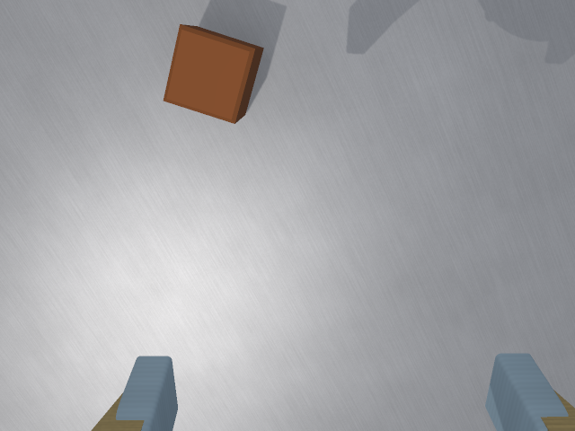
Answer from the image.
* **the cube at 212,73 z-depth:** 18.4cm
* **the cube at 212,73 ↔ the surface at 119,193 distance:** 8.1cm
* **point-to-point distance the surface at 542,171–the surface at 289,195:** 10.7cm
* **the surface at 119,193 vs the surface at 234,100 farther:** the surface at 119,193
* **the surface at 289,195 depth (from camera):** 22.6cm
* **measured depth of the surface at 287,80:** 21.0cm
